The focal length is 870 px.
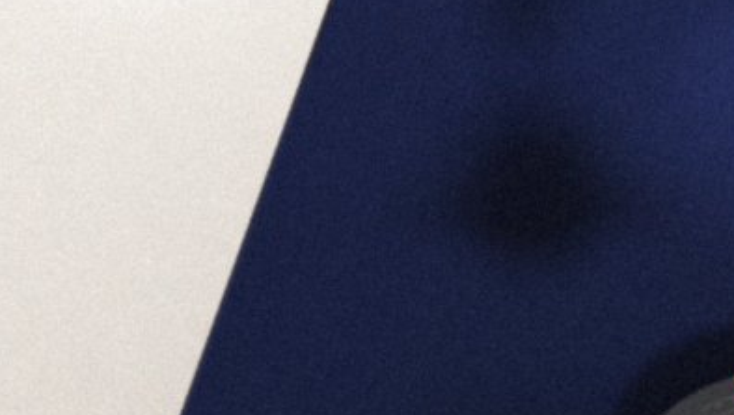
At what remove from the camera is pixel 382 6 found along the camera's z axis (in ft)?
0.688

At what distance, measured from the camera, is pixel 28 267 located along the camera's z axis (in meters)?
1.284

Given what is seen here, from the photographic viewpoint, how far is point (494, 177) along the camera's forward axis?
214 mm

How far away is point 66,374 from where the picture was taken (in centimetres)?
131.3

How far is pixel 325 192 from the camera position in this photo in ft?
0.729

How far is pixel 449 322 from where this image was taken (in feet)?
0.734

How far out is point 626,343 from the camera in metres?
0.217

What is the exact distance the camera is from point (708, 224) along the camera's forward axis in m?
0.206
